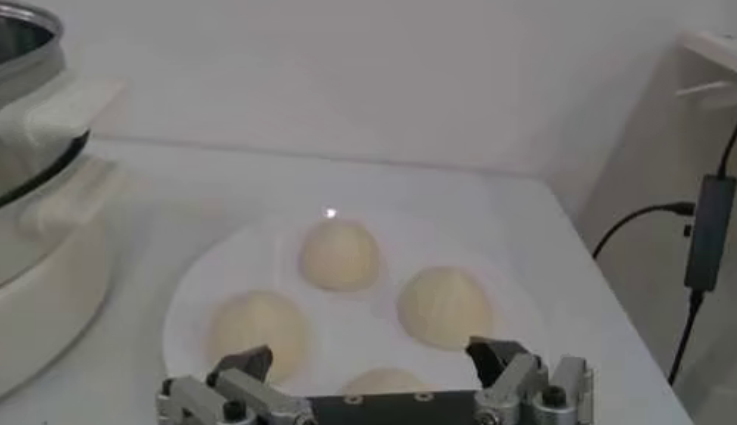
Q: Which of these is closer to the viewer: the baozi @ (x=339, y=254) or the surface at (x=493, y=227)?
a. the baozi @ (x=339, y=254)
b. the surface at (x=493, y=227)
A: a
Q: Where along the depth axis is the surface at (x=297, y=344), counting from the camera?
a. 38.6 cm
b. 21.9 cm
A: a
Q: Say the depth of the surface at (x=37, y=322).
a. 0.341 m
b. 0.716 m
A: a
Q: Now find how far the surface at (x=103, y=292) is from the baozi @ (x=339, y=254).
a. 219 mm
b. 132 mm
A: a
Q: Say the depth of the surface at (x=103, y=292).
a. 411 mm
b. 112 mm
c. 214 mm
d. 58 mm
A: a
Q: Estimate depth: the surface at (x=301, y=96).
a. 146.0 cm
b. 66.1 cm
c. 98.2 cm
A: b
